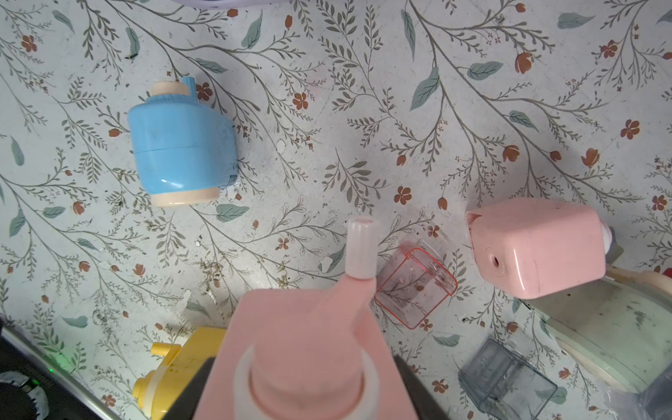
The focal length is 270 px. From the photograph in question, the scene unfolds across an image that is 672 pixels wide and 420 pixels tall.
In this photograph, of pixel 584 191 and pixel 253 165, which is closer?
pixel 253 165

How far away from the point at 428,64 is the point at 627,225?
24.2 centimetres

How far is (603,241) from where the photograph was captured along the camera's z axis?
0.685 feet

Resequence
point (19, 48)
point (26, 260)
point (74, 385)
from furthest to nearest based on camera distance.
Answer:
point (74, 385) > point (26, 260) > point (19, 48)

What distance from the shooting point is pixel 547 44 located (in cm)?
26.4

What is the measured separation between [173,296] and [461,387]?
0.32 metres

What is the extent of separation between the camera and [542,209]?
22.2 cm

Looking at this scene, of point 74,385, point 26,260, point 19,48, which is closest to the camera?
point 19,48

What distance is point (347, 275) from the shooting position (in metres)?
0.10

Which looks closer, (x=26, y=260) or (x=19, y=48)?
(x=19, y=48)

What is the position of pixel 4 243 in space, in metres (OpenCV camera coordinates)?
(-0.338, 0.032, 0.248)

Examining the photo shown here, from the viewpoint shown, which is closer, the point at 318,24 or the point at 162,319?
the point at 318,24

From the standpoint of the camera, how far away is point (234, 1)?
0.22 metres

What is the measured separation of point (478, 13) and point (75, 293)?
46.3cm

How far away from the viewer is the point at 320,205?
0.878 feet

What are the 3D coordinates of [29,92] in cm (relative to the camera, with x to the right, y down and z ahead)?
(-28.8, -10.4, 23.3)

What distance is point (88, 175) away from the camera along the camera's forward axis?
0.25 meters

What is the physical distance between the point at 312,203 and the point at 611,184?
0.28 metres

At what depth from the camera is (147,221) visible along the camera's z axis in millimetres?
256

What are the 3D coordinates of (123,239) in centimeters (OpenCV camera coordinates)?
(-21.4, 2.7, 25.7)

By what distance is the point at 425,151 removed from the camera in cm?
26.9

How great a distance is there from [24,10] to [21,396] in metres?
0.35

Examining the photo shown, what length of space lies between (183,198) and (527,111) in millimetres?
303
